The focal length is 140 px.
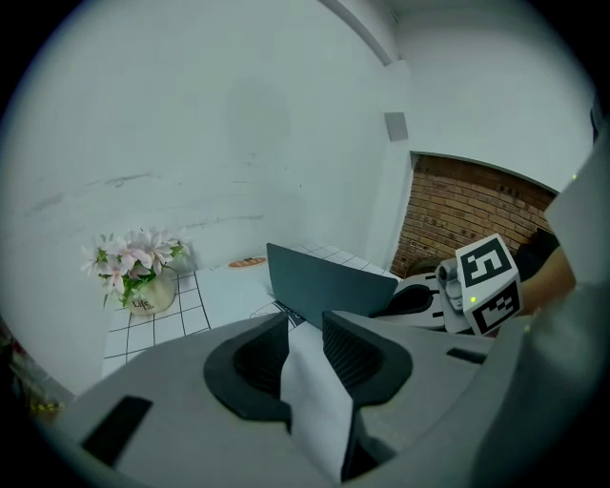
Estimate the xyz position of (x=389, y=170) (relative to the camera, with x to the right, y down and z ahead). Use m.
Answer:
(0.657, -0.578, 0.977)

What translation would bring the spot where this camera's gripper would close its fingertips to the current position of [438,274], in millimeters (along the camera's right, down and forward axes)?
(184, -7, 52)

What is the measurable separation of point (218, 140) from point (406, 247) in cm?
147.4

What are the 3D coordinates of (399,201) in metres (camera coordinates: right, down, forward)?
(0.759, -0.337, 1.026)

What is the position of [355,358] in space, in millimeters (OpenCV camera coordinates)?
(26, 62, 62)

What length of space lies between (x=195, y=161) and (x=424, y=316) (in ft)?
1.894

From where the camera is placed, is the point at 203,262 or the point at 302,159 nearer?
the point at 203,262

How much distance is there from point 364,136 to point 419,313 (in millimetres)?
936

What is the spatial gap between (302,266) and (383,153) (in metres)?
1.122

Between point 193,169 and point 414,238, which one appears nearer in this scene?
point 193,169

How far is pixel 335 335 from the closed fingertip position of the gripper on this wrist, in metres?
0.030

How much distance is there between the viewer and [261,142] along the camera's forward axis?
406 millimetres

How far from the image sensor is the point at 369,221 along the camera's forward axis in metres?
1.029

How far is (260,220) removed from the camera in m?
0.502

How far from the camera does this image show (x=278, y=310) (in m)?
0.307

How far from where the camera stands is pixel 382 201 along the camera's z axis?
3.549 feet

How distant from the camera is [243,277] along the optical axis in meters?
0.397

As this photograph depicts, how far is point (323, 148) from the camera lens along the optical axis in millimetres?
565

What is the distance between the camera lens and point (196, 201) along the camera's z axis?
1.145 ft

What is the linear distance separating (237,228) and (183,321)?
0.317m

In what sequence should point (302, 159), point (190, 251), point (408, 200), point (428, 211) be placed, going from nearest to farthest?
point (190, 251) < point (302, 159) < point (428, 211) < point (408, 200)

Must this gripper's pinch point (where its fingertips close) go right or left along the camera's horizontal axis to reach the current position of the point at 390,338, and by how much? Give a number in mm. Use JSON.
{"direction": "right", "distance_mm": 28}

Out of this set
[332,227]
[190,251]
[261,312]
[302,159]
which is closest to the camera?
[261,312]

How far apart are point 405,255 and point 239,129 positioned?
1.473 meters

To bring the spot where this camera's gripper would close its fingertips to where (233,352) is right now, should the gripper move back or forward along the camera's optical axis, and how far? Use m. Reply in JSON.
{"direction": "back", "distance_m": 0.056}

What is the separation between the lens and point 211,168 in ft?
1.126

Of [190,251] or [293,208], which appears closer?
[190,251]
